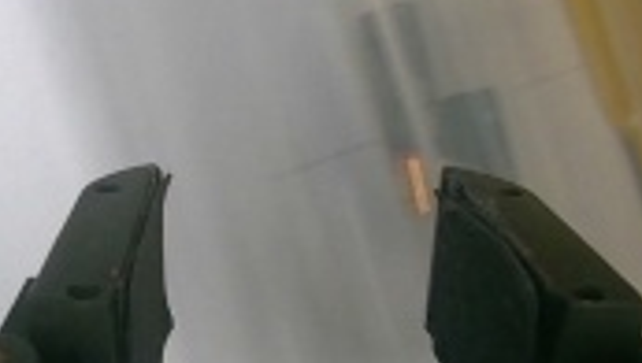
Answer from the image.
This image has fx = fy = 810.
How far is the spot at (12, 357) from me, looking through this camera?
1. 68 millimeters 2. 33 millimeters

1

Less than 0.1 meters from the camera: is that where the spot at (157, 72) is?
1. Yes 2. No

2

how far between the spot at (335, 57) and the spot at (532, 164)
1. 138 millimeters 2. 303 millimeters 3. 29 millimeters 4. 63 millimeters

4

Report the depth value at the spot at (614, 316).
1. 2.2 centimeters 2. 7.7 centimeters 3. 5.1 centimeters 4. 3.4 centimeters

2

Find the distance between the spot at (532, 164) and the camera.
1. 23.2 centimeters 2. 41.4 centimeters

1

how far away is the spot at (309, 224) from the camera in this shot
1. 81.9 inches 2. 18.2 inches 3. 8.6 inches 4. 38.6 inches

3

